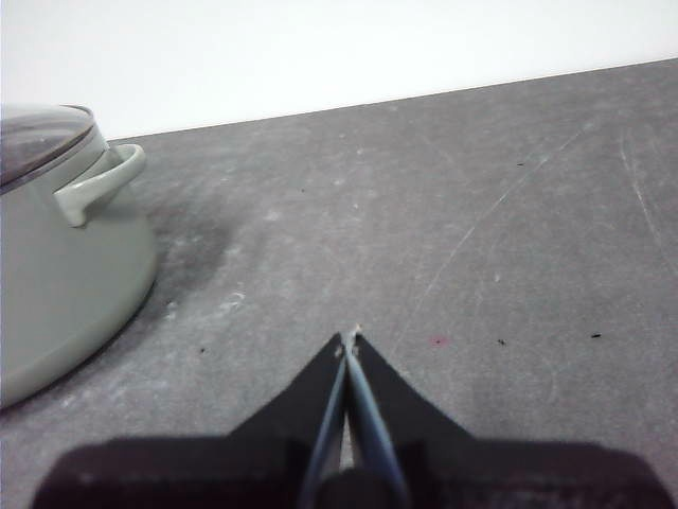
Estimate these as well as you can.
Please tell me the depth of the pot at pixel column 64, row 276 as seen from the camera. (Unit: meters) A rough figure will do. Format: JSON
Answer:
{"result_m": 0.29}
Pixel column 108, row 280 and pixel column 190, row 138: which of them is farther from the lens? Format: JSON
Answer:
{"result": "pixel column 190, row 138"}
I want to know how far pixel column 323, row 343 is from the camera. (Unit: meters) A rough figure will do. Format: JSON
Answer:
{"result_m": 0.31}
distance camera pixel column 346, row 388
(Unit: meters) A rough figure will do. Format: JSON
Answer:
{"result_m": 0.11}
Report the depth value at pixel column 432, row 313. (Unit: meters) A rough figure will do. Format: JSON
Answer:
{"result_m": 0.32}
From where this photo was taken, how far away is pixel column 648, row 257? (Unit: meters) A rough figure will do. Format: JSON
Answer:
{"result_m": 0.33}
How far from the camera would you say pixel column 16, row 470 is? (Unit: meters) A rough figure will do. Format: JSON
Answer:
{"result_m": 0.27}
